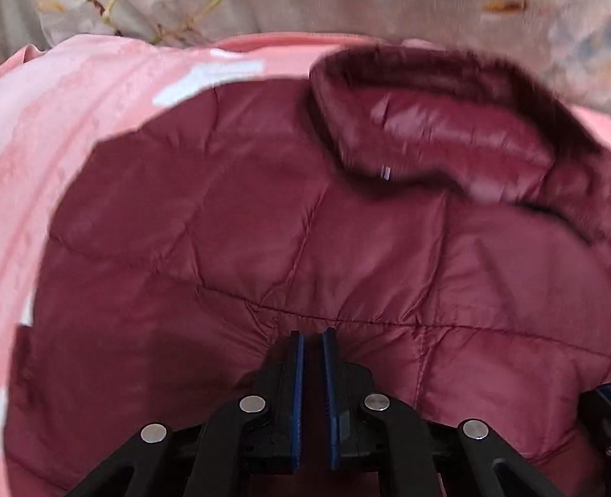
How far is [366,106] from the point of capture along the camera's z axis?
22.0cm

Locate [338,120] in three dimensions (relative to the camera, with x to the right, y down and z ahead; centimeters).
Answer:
(2.0, -7.9, 18.4)

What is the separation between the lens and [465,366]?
11.6 cm

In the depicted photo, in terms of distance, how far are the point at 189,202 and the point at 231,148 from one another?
0.153 ft

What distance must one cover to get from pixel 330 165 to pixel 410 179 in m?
0.049

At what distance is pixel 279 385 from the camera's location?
8.7 centimetres

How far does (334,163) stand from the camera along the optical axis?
18.9 cm

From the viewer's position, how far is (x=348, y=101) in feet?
0.622

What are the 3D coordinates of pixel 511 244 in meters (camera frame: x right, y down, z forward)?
(0.112, -0.003, 0.147)

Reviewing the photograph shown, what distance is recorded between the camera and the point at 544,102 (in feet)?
0.605

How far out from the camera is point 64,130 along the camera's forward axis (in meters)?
0.212

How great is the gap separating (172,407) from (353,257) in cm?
10.8

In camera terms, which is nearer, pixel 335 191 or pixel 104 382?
pixel 104 382

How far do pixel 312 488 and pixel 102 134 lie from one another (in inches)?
11.48

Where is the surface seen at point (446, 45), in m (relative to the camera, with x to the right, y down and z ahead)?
(0.163, -0.239, 0.290)

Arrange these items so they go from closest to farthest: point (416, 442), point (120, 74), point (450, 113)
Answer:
point (416, 442) < point (450, 113) < point (120, 74)

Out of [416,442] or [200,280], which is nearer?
[416,442]

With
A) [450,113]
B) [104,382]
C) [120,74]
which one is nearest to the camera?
[104,382]

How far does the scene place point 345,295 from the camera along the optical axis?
5.53 inches

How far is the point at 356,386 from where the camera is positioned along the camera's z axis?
8.7 centimetres

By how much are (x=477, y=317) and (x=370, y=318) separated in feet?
0.168

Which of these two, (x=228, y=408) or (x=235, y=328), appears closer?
(x=228, y=408)

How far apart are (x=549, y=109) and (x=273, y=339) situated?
0.266 m
